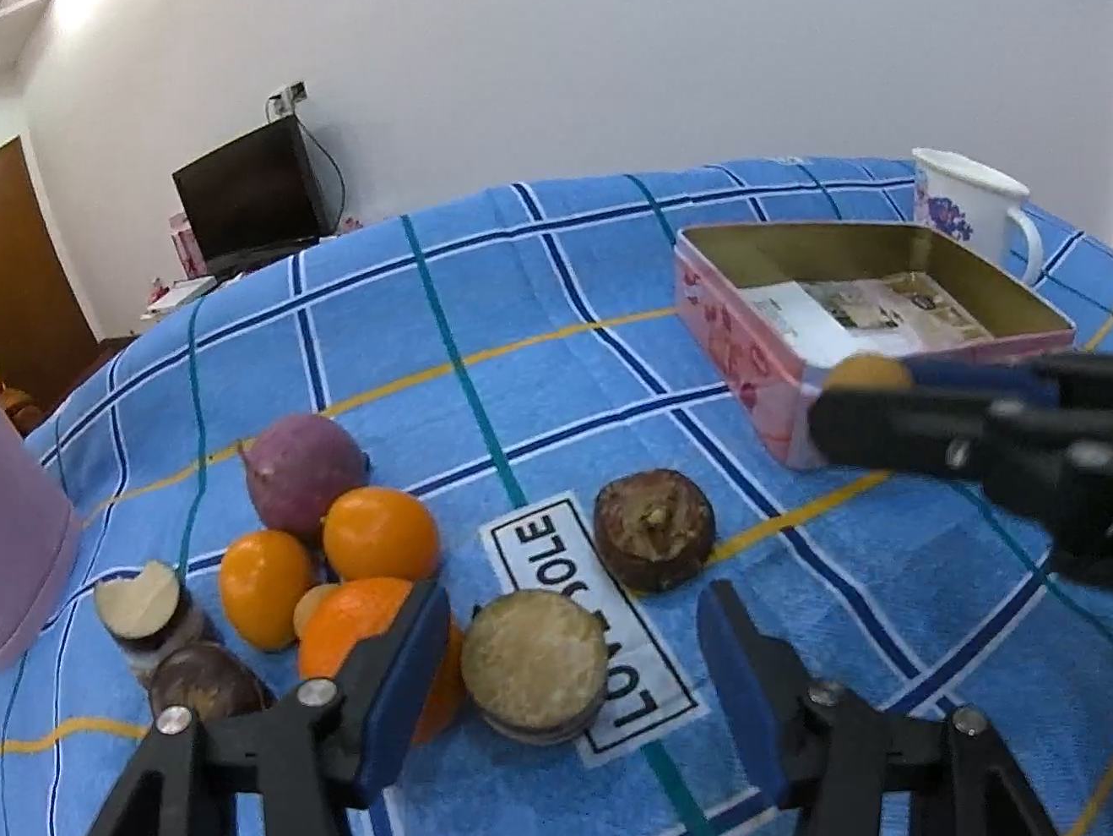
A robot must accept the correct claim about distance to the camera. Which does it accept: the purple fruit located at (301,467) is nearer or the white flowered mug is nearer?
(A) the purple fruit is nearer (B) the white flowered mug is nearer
A

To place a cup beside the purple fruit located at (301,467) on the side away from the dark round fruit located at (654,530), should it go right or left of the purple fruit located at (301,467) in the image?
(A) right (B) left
B

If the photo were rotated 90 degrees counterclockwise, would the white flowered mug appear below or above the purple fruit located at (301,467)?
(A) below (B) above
B

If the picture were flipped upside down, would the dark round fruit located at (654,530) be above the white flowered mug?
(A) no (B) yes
B

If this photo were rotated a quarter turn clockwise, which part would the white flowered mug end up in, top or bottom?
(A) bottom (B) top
A

